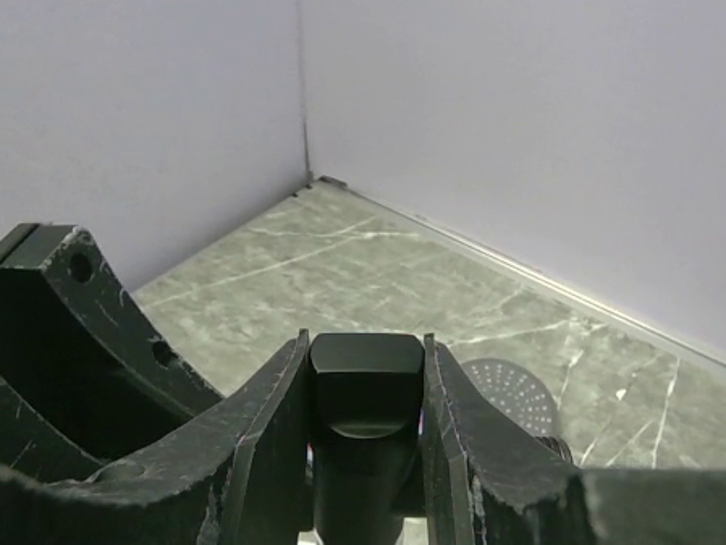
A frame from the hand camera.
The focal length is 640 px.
What's the depth to the surface at column 299, row 385 (cm)? Format: JSON
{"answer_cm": 12.0}
Which is nearest the camera out of the surface at column 642, row 89 and the surface at column 293, row 2? Format: JSON
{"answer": "surface at column 642, row 89"}
which one is more distant the surface at column 631, row 92 or the surface at column 440, row 219
Format: JSON
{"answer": "surface at column 440, row 219"}
how far is the surface at column 631, row 92 from the surface at column 440, row 219 in real life
[cm] Format: JSON
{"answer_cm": 31.5}
Need depth of the surface at column 524, row 86 from the camera. [cm] Format: JSON
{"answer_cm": 67.8}
How far off is the surface at column 333, row 152 from whoever took this picture (cm)? Format: JSON
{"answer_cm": 92.3}
